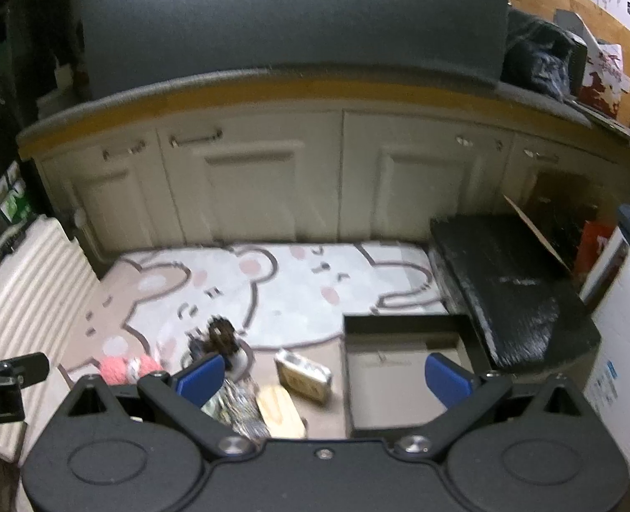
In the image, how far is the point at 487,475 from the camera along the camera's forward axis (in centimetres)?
3.8

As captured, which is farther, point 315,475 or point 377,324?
point 377,324

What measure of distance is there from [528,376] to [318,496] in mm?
418

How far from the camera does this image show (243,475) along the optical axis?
0.145ft

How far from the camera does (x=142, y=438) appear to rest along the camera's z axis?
0.161 ft

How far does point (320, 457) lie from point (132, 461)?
3.7 cm

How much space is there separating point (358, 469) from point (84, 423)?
0.203 feet

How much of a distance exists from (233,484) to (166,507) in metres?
0.013

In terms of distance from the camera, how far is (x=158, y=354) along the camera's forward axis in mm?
400

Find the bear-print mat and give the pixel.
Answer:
[287, 277]

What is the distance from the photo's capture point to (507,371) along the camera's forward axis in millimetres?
326

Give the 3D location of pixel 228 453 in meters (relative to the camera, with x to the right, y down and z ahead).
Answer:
(-0.018, 0.038, 0.051)

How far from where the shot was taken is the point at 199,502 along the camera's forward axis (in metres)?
0.036

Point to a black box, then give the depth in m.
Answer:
(404, 323), 0.461 m

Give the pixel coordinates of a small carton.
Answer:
(304, 371)

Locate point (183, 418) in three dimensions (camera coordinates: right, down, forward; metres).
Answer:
(-0.032, 0.038, 0.062)

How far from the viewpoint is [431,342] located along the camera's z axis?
0.472 metres

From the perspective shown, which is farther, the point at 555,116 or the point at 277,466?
the point at 555,116

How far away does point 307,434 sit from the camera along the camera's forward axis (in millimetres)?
343

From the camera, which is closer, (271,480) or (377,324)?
(271,480)
